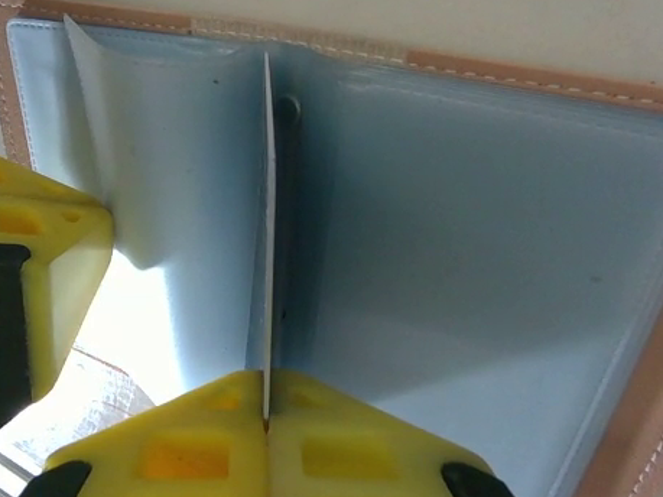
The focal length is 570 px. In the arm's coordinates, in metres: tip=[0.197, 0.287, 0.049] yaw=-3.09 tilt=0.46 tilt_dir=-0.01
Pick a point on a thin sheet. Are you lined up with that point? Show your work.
Thin sheet: pixel (270, 200)
Going straight down, the gripper lands at: (334, 300)
Error right in the picture ≈ -0.010 m
Error up in the picture ≈ 0.028 m
Picture right, in the arm's axes = (cos(yaw), sin(yaw)) = (cos(-3.09), sin(-3.09)) = (-0.999, -0.052)
Picture up, in the arm's axes = (-sin(yaw), cos(yaw)) = (0.052, -0.999)
Move = error right × picture right + error up × picture up = -0.010 × (-0.999, -0.052) + 0.028 × (0.052, -0.999) = (0.011, -0.027) m
Goal = tip + move = (0.197, 0.287) + (0.011, -0.027) = (0.208, 0.260) m
Distance to move = √(0.011² + (-0.027)²) = 0.029 m
Lined up (within 0.02 m)? 0.029 ≥ 0.02, so no
